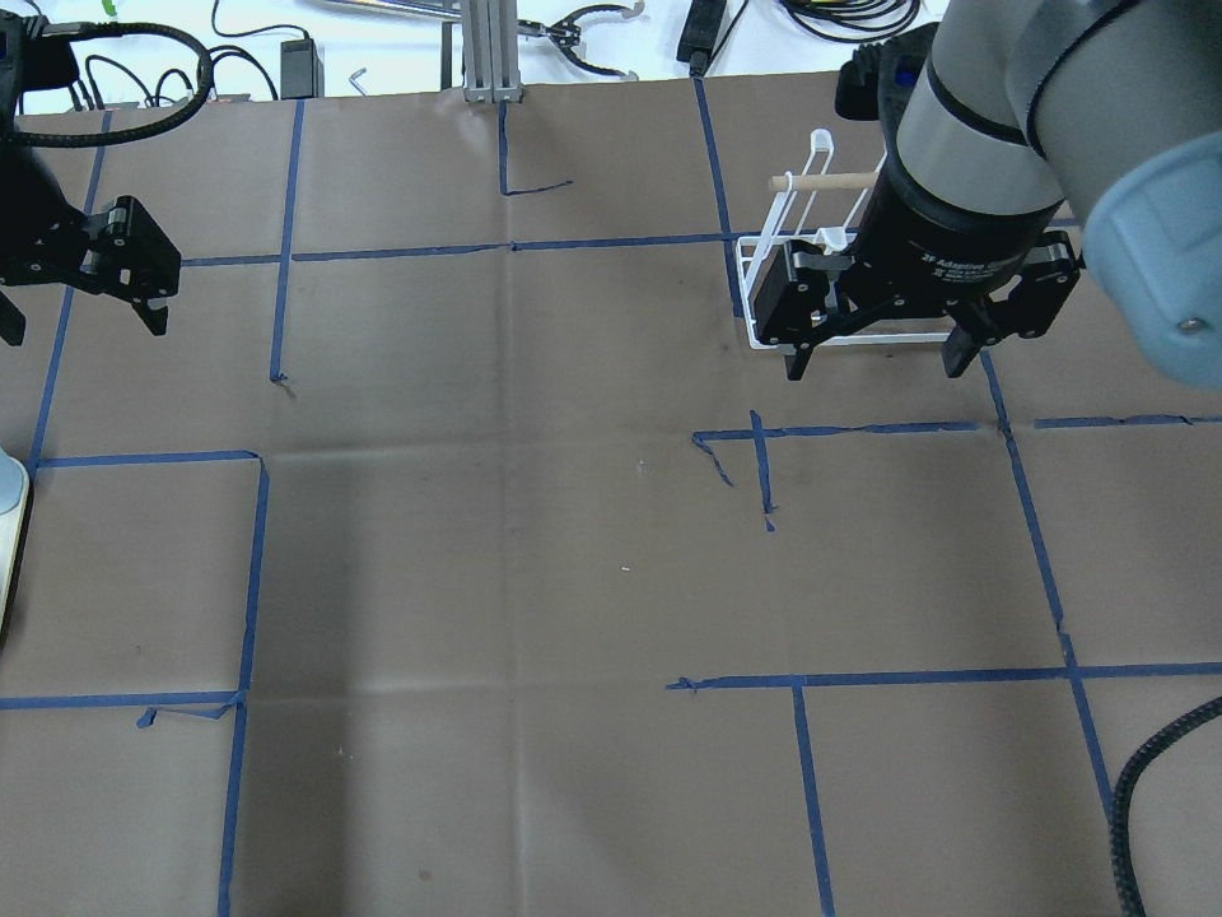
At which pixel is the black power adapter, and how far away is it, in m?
(301, 68), 1.212 m
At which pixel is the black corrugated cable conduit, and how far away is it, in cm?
(1127, 879), 69.9 cm
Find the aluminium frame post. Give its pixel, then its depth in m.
(490, 69), 1.027 m
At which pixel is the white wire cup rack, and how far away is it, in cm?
(815, 209), 97.5 cm
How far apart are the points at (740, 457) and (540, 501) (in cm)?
19.9
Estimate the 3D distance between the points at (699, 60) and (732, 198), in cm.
28.6
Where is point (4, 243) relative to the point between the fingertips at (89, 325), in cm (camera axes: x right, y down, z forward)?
1.5, -2.1, -12.7
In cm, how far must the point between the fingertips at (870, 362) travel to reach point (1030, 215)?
16.2
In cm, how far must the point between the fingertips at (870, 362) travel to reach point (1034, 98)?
26.8
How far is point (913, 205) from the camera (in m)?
0.39
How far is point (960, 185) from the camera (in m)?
0.36
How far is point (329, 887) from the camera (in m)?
0.73
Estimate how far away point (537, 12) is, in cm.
123.5
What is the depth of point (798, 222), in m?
0.94
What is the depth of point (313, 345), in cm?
94.5
